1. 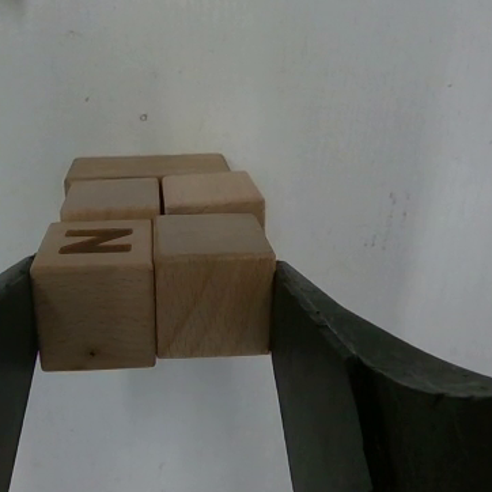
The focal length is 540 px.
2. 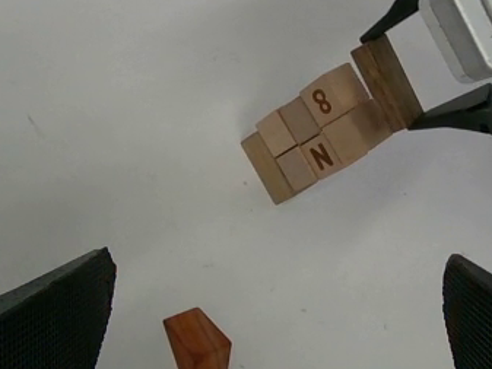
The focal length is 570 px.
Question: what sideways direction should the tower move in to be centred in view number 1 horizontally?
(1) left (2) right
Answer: 2

